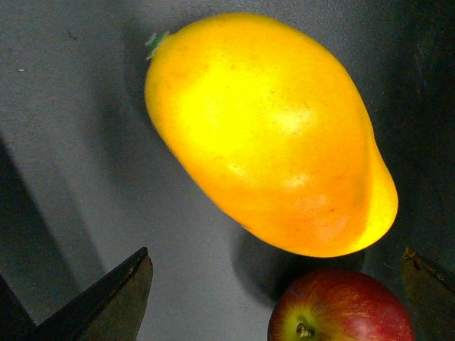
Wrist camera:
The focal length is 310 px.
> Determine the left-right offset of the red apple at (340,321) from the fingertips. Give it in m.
Maybe 0.034 metres right.
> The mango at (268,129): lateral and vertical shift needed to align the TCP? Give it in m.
Jog 0.002 metres left and 0.042 metres up.
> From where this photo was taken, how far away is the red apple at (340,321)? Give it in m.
0.134 metres.
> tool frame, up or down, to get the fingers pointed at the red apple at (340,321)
Go down.
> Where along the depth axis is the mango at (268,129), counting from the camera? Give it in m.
The depth is 0.082 metres.
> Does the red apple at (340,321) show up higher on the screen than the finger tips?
No.
